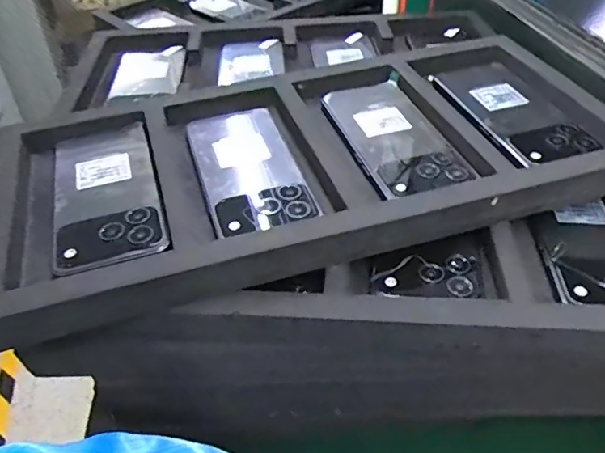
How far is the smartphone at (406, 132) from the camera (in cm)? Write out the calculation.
Opposite edges: (321, 100), (477, 176)
True span across the line of sight ~ 14.2 cm
Span in the image = sqrt((477 - 321)**2 + (176 - 100)**2) = 174 px
Focal length ~ 520 px
Distance = focal length * true span / span in the image = 520 * 14.2 / 174 = 42.4 cm
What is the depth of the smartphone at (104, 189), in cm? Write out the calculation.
Opposite edges: (85, 135), (115, 262)
True span across the line of sight ~ 9.9 cm
Span in the image = sqrt((115 - 85)**2 + (262 - 135)**2) = 130 px
Distance = focal length * true span / span in the image = 520 * 9.9 / 130 = 39.6 cm
